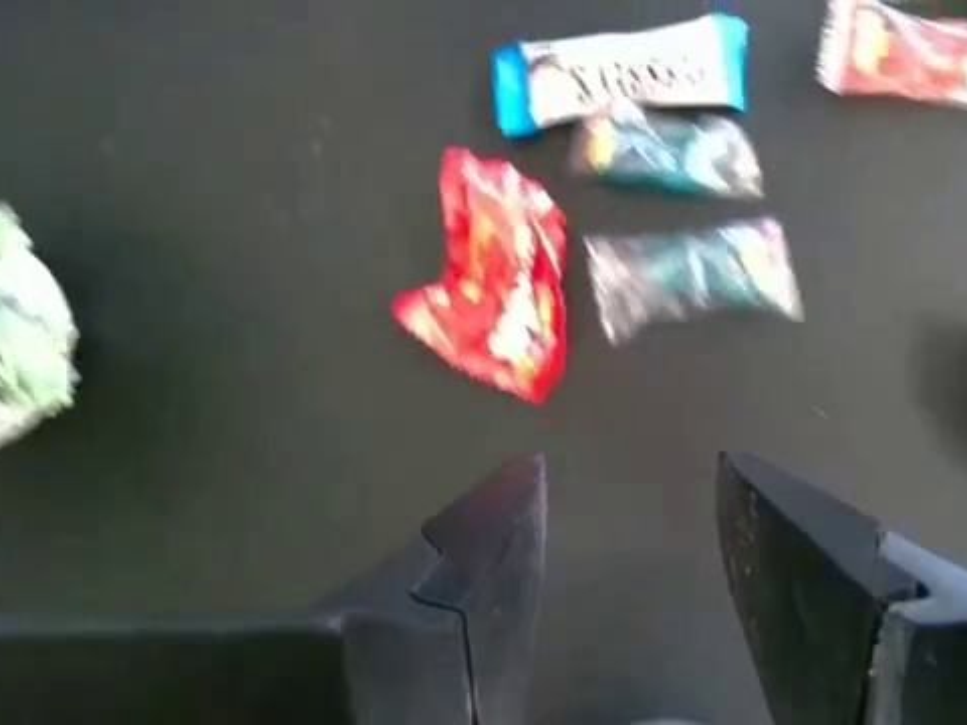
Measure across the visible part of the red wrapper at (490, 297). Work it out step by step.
True span ≈ 7.5 cm
Opposite edges: (466, 370), (531, 180)
Apparent span = sqrt((531 - 466)^2 + (370 - 180)^2) = 201 px
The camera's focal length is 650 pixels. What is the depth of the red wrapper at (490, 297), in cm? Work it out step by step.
Distance = focal length * true span / apparent span = 650 * 7.5 / 201 = 24.3 cm
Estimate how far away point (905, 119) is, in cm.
24.5
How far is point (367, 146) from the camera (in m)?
0.26
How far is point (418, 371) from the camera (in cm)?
25.7
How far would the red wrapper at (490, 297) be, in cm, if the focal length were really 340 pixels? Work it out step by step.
Distance = focal length * true span / apparent span = 340 * 7.5 / 201 = 12.7 cm
